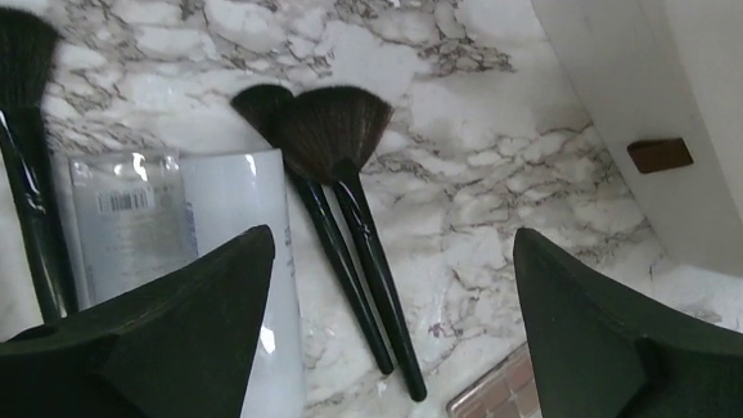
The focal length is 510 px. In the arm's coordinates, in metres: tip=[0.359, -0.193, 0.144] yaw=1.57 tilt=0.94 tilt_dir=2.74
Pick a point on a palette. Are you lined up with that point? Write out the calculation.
Palette: at (495, 413)
Spot straight below the gripper: (286, 203)
Gap right in the image ≈ 0.134 m
Gap up in the image ≈ -0.144 m
Image right, in the arm's axes = (cos(yaw), sin(yaw)) = (cos(1.57), sin(1.57)) = (0.001, 1.000)
Image up, in the arm's axes = (-sin(yaw), cos(yaw)) = (-1.000, 0.001)
Move = gap right × image right + gap up × image up = 0.134 × (0.001, 1.000) + (-0.144) × (-1.000, 0.001) = (0.144, 0.134) m
Goal = tip + move = (0.359, -0.193) + (0.144, 0.134) = (0.503, -0.059) m
Distance to move = √(0.144² + 0.134²) = 0.197 m
Lined up (within 0.02 m)? 0.197 ≥ 0.02, so no
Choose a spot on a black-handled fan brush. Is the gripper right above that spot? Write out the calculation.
Black-handled fan brush: at (30, 39)
Spot straight below the gripper: (286, 203)
Gap right in the image ≈ -0.106 m
Gap up in the image ≈ 0.072 m
Image right, in the arm's axes = (cos(yaw), sin(yaw)) = (cos(1.57), sin(1.57)) = (0.001, 1.000)
Image up, in the arm's axes = (-sin(yaw), cos(yaw)) = (-1.000, 0.001)
Move = gap right × image right + gap up × image up = -0.106 × (0.001, 1.000) + 0.072 × (-1.000, 0.001) = (-0.072, -0.106) m
Goal = tip + move = (0.359, -0.193) + (-0.072, -0.106) = (0.287, -0.299) m
Distance to move = √((-0.072)² + (-0.106)²) = 0.128 m
Lined up (within 0.02 m)? 0.128 ≥ 0.02, so no
